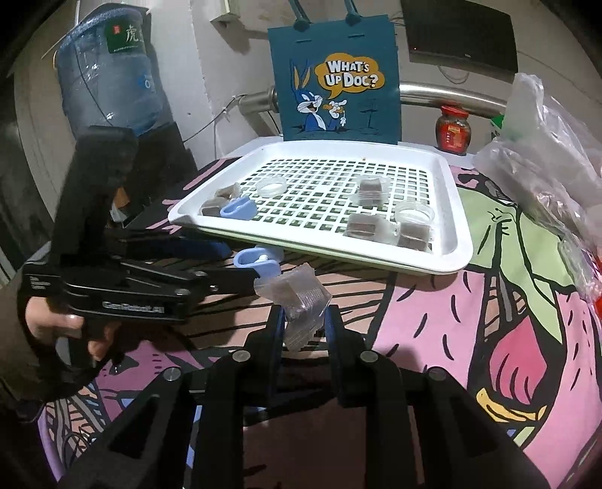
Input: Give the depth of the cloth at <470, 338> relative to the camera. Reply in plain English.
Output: Seen from the camera, the cloth at <470, 338> lies at a depth of 12.3 cm.
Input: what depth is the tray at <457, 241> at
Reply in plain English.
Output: The distance between the lens and the tray at <457, 241> is 14.9 cm.
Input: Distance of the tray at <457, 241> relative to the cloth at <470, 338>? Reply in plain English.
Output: Measured in 3D, the distance from the cloth at <470, 338> to the tray at <457, 241> is 7.4 cm.
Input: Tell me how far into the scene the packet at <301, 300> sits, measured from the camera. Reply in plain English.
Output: In this image, the depth of the packet at <301, 300> is roughly 11.8 cm.
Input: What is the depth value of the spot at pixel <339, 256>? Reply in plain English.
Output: The camera depth at the spot at pixel <339, 256> is 16.1 cm.
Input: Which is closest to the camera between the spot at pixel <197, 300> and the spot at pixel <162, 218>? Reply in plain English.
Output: For the spot at pixel <197, 300> versus the spot at pixel <162, 218>, closer to the camera is the spot at pixel <197, 300>.
